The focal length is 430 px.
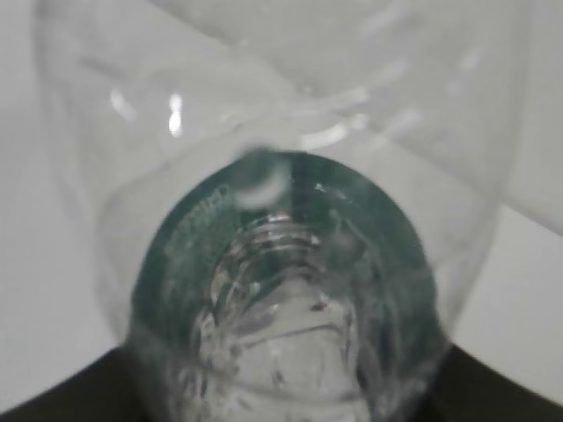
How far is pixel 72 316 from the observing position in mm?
254

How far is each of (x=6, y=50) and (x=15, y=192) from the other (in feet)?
0.457

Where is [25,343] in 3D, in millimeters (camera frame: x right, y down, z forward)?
(-142, 82, 240)

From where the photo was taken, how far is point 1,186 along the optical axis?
0.937ft

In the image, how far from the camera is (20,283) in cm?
25.6

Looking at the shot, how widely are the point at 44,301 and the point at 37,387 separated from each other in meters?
0.048

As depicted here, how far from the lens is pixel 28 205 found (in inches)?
11.19

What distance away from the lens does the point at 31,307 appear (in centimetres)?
25.0

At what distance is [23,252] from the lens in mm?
266

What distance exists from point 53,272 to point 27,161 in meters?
0.088

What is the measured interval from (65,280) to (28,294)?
0.066 ft

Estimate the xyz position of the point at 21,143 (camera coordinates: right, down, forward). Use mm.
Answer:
(-185, -36, 307)

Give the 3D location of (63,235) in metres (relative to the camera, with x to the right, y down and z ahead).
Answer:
(-0.142, 0.026, 0.280)

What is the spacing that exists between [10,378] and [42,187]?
123 mm

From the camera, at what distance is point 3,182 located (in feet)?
0.943

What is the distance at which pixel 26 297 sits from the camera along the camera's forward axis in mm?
253

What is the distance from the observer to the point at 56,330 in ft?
0.812
